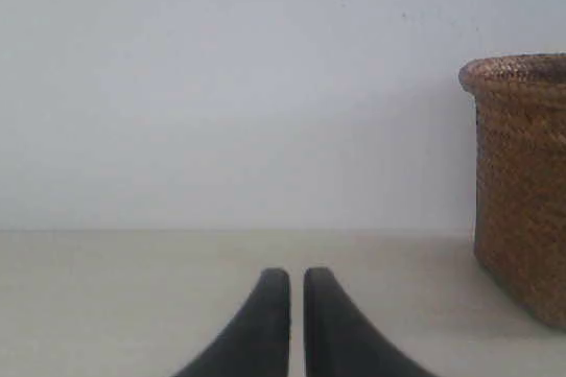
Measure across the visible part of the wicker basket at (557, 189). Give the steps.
Actual span ≈ 30.4 cm
Edge pixels: (547, 54), (547, 325)
Span in pixels = 325 - 54 = 271 px
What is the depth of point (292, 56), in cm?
62.3
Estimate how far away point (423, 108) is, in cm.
64.2
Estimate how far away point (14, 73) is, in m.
0.634
